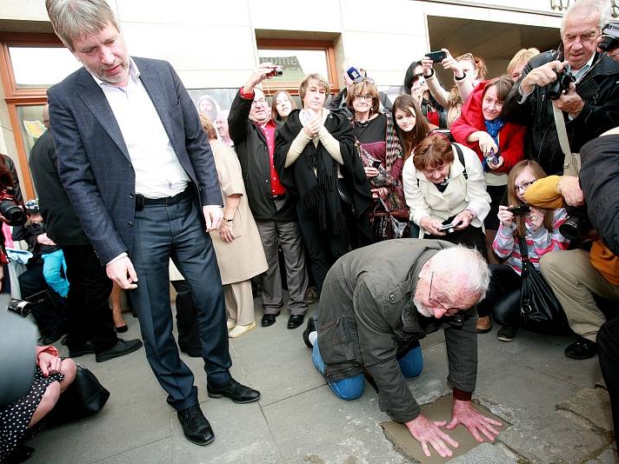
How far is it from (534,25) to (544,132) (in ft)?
19.6

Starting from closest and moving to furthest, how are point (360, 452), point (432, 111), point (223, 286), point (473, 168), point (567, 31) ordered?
point (360, 452), point (567, 31), point (473, 168), point (223, 286), point (432, 111)

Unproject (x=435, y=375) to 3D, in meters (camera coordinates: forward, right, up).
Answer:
(2.27, 0.74, -0.84)

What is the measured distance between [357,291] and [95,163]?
4.20ft

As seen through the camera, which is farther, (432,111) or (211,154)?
(432,111)

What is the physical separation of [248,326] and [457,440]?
1894mm

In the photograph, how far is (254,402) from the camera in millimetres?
2191

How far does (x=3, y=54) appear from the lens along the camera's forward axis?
428 centimetres

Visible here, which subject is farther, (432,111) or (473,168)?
(432,111)

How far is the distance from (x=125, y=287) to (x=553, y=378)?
2227mm

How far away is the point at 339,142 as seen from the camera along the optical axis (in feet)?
9.74

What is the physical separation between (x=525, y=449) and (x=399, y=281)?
2.86ft

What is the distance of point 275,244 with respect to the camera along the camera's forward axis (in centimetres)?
338

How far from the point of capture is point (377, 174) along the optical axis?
3.05 m

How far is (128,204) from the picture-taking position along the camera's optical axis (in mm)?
1743

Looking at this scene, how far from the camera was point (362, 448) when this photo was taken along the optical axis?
1.75 m

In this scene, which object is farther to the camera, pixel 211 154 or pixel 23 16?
pixel 23 16

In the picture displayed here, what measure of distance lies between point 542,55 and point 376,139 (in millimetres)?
1234

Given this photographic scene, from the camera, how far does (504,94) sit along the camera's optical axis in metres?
2.74

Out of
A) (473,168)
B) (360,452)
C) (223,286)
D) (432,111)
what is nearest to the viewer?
(360,452)

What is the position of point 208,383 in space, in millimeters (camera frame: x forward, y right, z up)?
(2221, -573, -858)

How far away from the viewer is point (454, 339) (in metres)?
1.85

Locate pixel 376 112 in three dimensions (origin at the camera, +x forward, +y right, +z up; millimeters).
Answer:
(3223, 553, 992)
